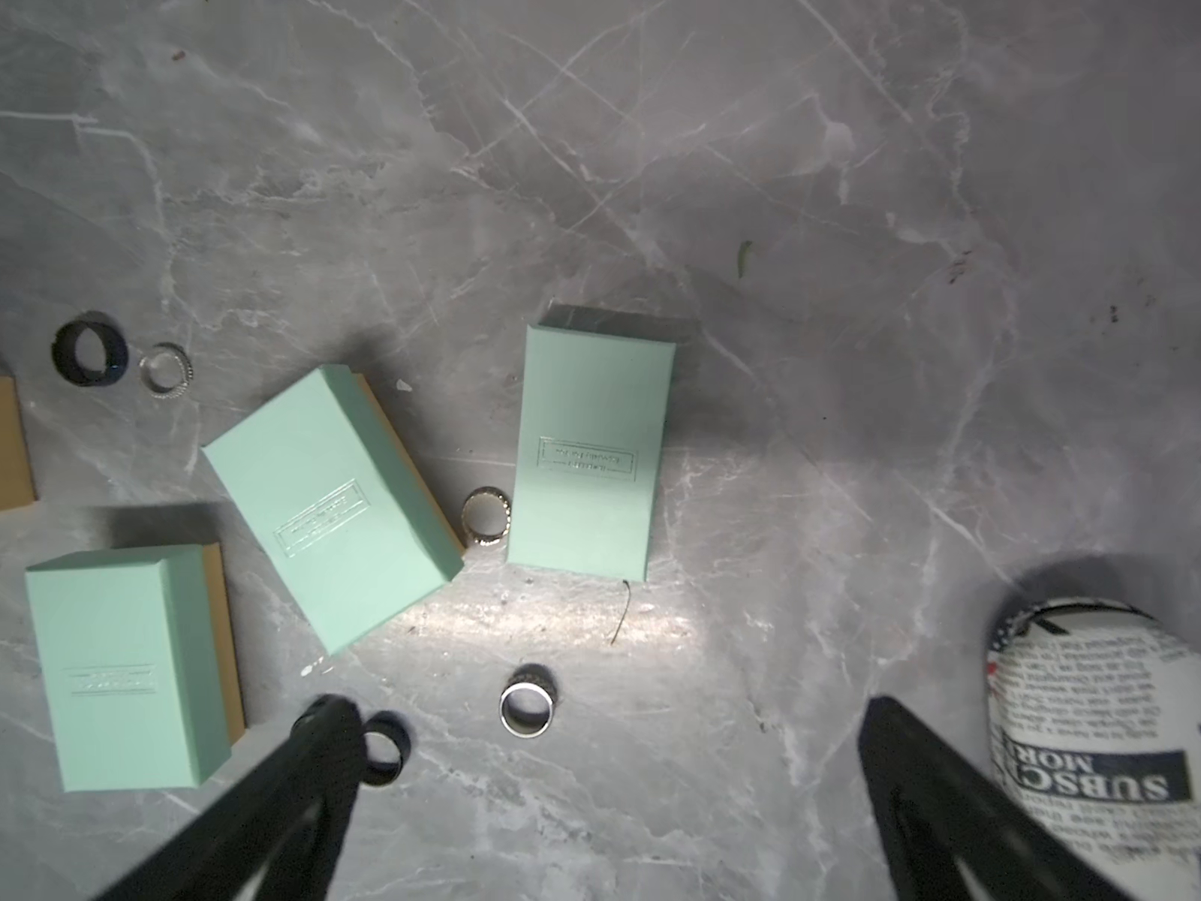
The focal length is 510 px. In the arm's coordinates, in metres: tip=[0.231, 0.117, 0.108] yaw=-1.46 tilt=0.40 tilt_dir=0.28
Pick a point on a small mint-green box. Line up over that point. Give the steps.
Small mint-green box: at (127, 611)
Going straight down, the gripper lands at: (616, 576)
Offset right in the picture ≈ -0.172 m
Offset up in the picture ≈ -0.013 m
Picture right, in the arm's axes = (cos(yaw), sin(yaw)) = (cos(-1.46), sin(-1.46)) = (0.111, -0.994)
Picture up, in the arm's axes = (-sin(yaw), cos(yaw)) = (0.994, 0.111)
Move = offset right * picture right + offset up * picture up = -0.172 * (0.111, -0.994) + (-0.013) * (0.994, 0.111) = (-0.032, 0.170) m
Goal = tip + move = (0.231, 0.117) + (-0.032, 0.170) = (0.199, 0.287) m
Length of the move = sqrt((-0.032)^2 + 0.170^2) = 0.173 m
Lined up before moving (within 0.02 m)? 0.173 >= 0.02, so no
